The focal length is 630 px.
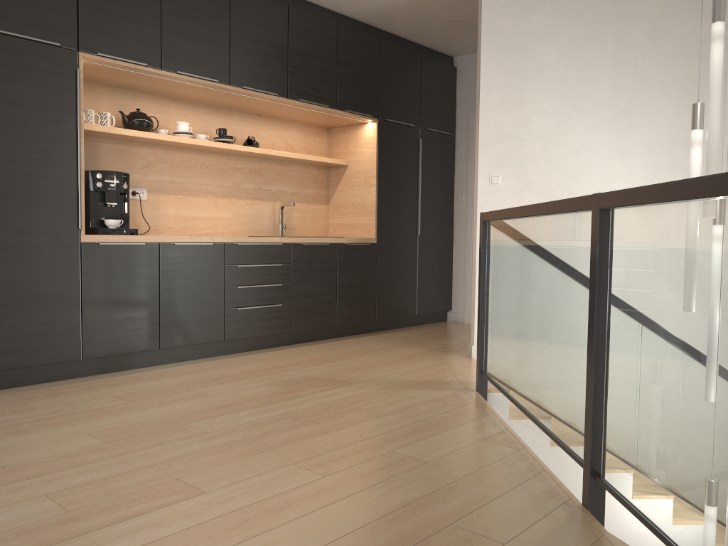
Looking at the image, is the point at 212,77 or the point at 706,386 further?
the point at 212,77

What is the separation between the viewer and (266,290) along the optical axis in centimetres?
470

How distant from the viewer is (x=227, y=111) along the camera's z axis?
5081 mm

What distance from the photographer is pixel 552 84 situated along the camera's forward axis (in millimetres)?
4425

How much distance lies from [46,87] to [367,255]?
2848mm

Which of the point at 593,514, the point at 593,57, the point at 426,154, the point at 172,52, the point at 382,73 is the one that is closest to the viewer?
the point at 593,514

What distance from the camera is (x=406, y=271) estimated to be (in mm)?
5940

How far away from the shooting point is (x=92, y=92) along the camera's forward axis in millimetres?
4268

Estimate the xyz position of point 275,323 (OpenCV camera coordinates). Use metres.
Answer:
(-0.67, 0.39, 4.79)

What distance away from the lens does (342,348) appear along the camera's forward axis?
15.9ft

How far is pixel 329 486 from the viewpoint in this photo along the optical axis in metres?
2.16

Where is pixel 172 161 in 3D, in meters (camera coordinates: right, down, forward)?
(-1.44, -0.84, 4.74)

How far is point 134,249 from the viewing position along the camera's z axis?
3.91 meters

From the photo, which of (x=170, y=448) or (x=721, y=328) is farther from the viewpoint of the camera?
(x=170, y=448)

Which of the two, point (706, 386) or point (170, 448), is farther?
point (170, 448)

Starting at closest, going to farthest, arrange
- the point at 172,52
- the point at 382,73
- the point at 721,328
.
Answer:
the point at 721,328
the point at 172,52
the point at 382,73

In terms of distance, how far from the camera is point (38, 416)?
2.95 metres

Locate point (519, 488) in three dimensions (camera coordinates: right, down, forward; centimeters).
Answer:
(53, 74, 217)

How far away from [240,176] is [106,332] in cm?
189

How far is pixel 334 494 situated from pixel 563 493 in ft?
2.53

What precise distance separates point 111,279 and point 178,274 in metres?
0.45

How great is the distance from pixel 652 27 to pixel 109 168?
3.92 m

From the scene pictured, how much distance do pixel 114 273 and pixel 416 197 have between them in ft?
10.0
